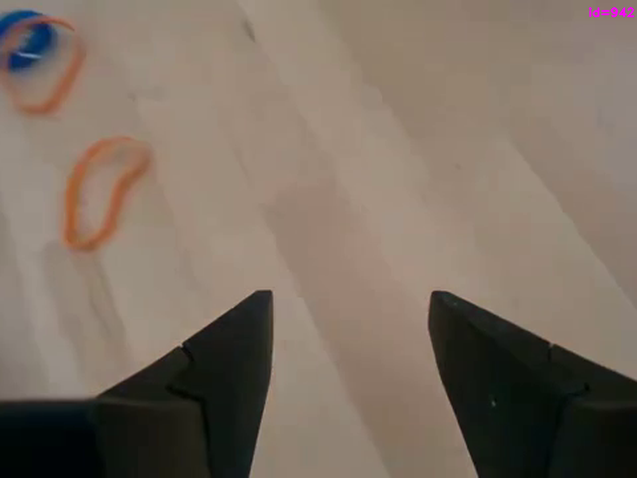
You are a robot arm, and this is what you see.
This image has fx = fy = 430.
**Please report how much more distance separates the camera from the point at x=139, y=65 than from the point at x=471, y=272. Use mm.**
67 millimeters.

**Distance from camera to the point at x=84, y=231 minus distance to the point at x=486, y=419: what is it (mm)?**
169 millimeters.

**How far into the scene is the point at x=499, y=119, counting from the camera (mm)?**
243 millimeters.

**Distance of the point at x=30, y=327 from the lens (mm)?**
235 millimeters.

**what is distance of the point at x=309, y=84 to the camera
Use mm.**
265 millimeters.

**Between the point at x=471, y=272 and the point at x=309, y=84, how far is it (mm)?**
147 millimeters.

